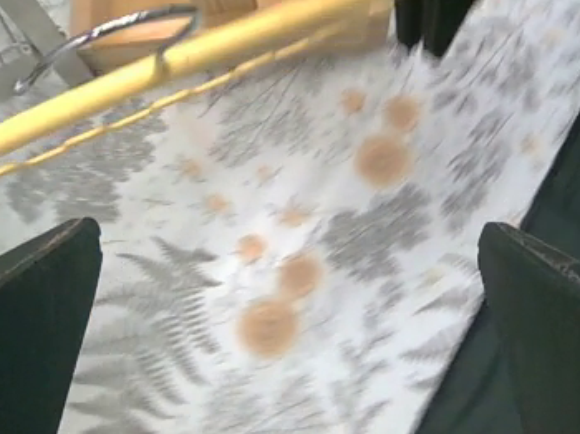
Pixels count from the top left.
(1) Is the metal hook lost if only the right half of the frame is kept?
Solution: Yes.
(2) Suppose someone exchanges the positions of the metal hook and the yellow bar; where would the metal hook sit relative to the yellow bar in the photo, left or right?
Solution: Right.
